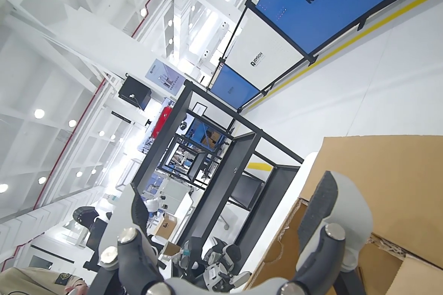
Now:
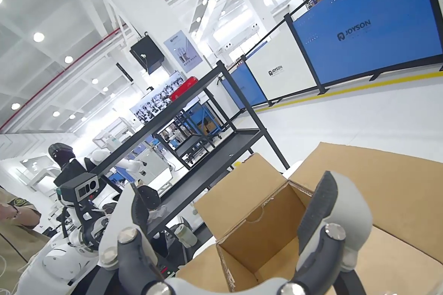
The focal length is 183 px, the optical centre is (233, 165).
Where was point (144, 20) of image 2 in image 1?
[122, 64]
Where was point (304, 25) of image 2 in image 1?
[268, 3]
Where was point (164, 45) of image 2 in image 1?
[146, 79]
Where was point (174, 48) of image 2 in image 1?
[156, 77]
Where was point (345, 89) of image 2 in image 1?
[336, 49]
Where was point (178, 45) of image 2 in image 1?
[158, 73]
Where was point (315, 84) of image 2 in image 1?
[301, 56]
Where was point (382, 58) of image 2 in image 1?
[362, 2]
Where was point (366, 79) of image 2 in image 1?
[353, 30]
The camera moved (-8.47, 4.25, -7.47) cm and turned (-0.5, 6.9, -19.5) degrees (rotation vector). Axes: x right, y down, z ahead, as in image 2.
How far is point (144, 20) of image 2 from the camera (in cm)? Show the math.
Same point in image 1: (122, 64)
Lens distortion: too large to triangulate
Depth ≈ 348.0 cm
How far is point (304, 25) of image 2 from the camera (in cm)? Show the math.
Same point in image 1: (268, 3)
Lens distortion: too large to triangulate
Depth ≈ 208.3 cm
